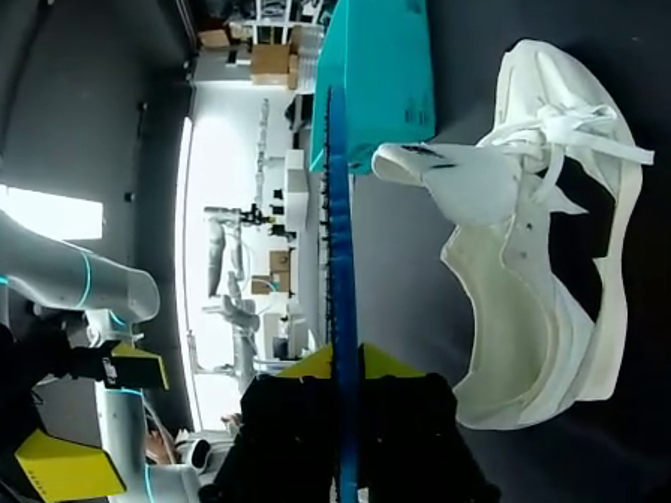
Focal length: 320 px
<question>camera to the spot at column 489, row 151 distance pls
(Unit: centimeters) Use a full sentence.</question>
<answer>The distance between the lens and the spot at column 489, row 151 is 15.9 cm.</answer>
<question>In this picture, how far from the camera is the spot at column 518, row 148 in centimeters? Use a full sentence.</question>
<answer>From the viewpoint of this photo, the spot at column 518, row 148 is 16.1 cm away.</answer>
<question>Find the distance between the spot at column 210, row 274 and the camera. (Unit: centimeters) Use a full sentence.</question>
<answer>Along the camera's viewing axis, the spot at column 210, row 274 is 160.8 cm out.</answer>
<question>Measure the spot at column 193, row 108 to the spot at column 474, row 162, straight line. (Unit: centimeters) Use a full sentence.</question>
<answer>The spot at column 193, row 108 and the spot at column 474, row 162 are 515.6 cm apart.</answer>
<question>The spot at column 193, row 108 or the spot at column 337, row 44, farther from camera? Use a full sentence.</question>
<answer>Depth comparison of the spot at column 193, row 108 and the spot at column 337, row 44: the farther is the spot at column 193, row 108.</answer>
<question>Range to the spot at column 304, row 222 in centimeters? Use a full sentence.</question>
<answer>From the viewpoint of this photo, the spot at column 304, row 222 is 215.4 cm away.</answer>
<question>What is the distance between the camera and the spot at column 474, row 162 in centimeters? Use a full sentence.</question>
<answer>From the lens, the spot at column 474, row 162 is about 14.4 cm away.</answer>
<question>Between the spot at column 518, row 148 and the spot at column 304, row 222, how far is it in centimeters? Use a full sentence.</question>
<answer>The 3D distance between the spot at column 304, row 222 and the spot at column 518, row 148 comes to 202.4 cm.</answer>
